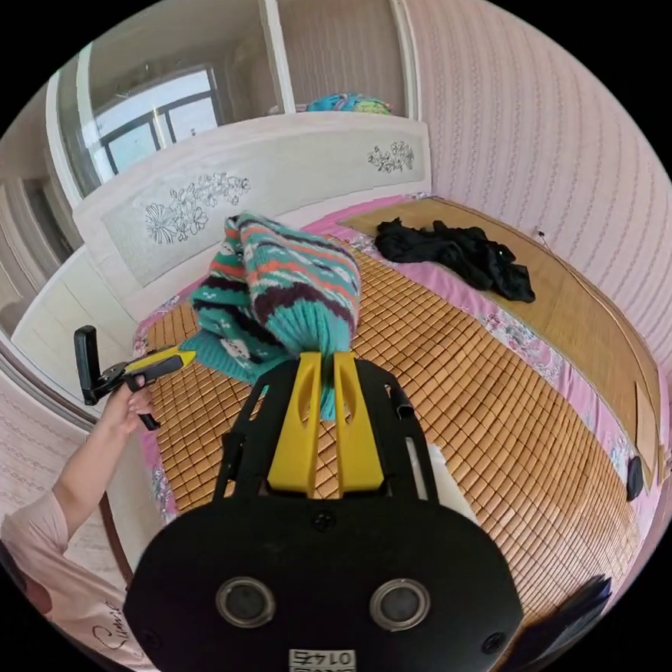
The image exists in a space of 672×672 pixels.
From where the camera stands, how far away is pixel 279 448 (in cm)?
6.4

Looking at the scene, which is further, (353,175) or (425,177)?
(425,177)

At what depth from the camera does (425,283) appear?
65.3 cm

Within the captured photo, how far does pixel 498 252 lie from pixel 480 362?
0.476 meters

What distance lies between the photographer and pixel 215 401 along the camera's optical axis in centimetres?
44.0

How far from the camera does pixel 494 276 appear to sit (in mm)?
598

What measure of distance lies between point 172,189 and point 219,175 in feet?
0.568

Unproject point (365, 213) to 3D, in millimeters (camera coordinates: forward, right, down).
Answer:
(1016, 154, -632)

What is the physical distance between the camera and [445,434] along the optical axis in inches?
14.49

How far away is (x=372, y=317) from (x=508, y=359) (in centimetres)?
38.8

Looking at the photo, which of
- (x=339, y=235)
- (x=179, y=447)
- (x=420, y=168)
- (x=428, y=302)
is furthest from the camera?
(x=420, y=168)

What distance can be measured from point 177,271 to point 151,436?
1.951 feet

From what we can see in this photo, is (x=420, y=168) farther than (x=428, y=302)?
Yes

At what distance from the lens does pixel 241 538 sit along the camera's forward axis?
3.4 centimetres

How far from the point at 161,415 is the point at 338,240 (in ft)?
2.809

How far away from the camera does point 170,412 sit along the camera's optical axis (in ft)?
1.390

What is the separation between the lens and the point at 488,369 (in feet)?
1.467

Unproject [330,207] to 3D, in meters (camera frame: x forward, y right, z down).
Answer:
(0.951, -0.020, -0.621)

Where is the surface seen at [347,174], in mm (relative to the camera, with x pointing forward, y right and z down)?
(899, 64, -789)

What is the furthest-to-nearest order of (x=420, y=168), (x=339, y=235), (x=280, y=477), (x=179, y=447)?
(x=420, y=168), (x=339, y=235), (x=179, y=447), (x=280, y=477)

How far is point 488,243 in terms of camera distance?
0.656 m

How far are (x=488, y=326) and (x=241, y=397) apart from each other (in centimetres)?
67.4

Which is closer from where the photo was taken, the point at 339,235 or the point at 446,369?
the point at 446,369
